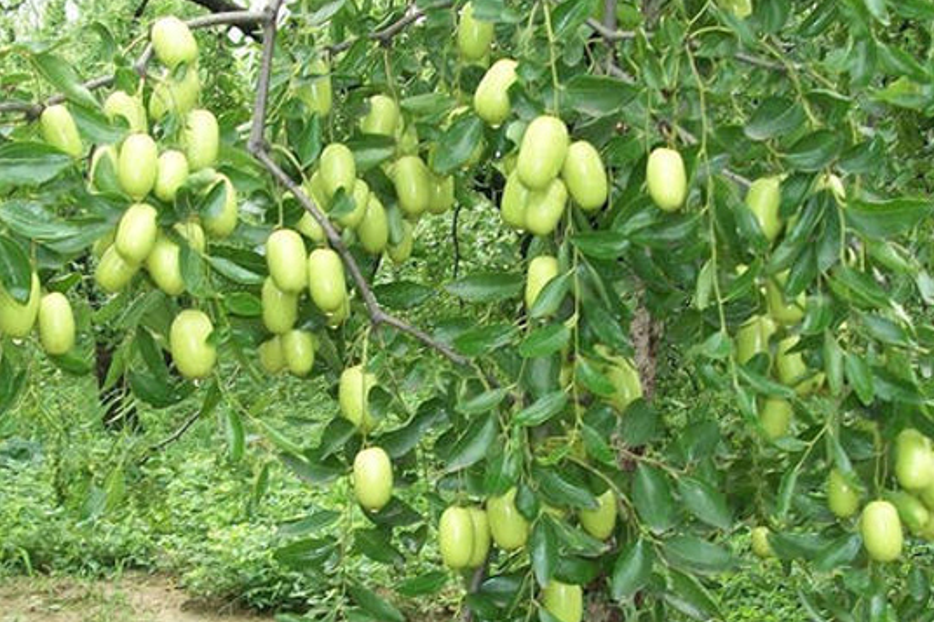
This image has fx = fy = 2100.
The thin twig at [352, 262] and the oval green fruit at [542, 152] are 0.14 metres apart.
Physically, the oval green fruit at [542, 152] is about 0.04 metres in length.
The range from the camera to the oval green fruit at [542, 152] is 1.17 metres.
